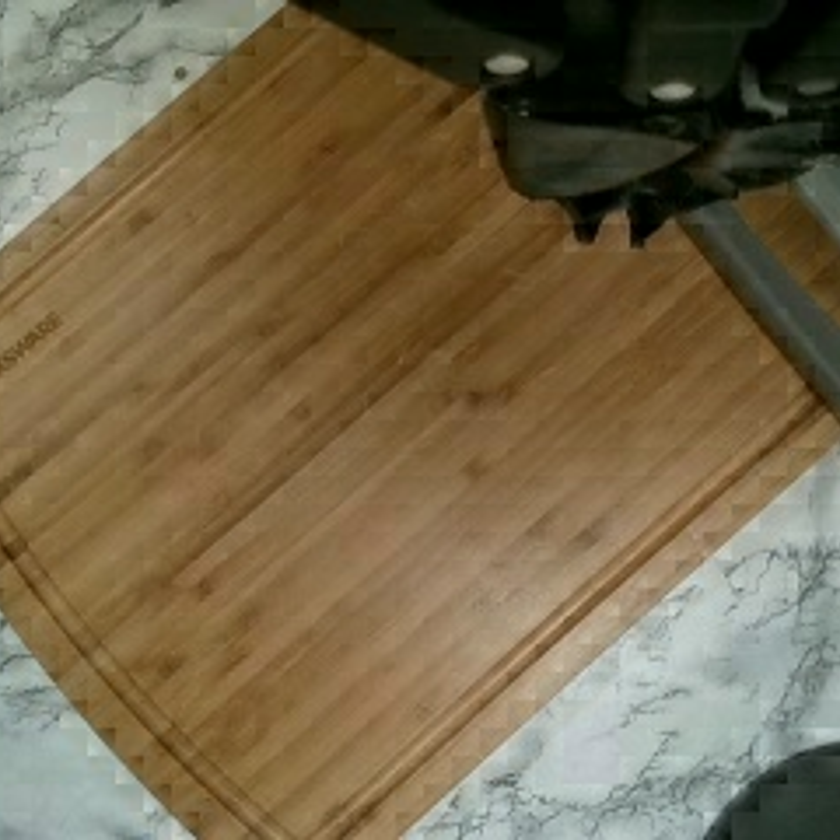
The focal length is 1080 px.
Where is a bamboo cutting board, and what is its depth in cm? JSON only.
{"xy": [341, 439], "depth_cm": 44.7}
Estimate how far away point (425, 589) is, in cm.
43.6
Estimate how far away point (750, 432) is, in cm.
43.3
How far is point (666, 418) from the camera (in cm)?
43.7
